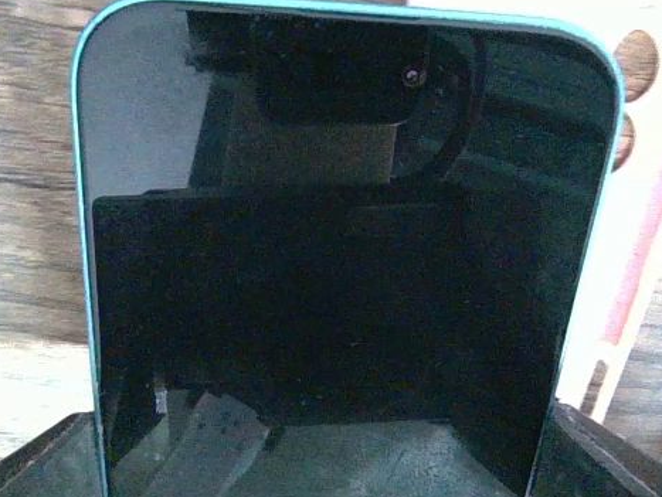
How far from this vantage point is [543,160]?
0.262ft

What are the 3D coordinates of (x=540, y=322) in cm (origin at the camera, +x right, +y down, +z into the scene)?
(3.3, 1.1, 8.7)

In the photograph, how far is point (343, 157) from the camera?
0.08m

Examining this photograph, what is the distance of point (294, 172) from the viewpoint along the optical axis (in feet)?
0.26

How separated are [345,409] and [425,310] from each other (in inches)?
0.82

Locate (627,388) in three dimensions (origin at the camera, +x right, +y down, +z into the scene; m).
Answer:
(0.089, 0.042, 0.169)

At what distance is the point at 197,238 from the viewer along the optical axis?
0.259 feet

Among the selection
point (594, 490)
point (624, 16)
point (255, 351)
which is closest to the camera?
point (594, 490)

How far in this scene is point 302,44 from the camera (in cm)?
7.4

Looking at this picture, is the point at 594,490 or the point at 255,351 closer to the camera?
the point at 594,490

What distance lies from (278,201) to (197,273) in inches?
0.62

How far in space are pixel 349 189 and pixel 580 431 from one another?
49mm

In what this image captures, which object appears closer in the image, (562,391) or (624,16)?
(624,16)

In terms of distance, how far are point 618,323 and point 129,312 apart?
13.6cm

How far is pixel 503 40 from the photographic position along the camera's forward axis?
0.247 feet

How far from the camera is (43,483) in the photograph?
6.7 cm

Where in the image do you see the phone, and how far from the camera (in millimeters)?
[346,290], 84 millimeters

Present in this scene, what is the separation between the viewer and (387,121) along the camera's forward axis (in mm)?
78
